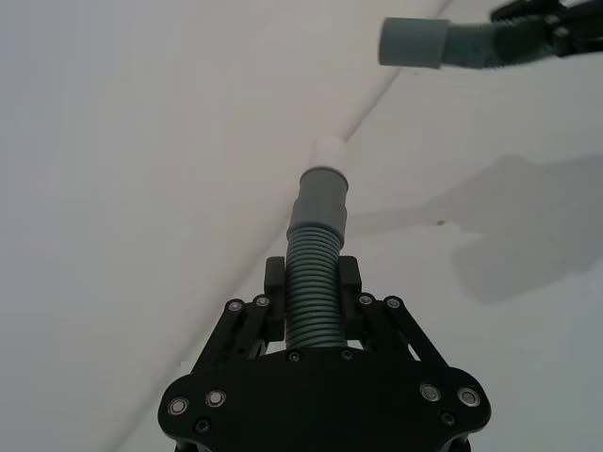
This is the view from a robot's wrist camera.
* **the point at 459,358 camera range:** 22 centimetres.
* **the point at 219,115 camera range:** 38 centimetres.
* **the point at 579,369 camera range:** 19 centimetres.
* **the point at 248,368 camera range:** 10 centimetres.
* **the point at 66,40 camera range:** 27 centimetres.
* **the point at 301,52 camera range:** 41 centimetres.
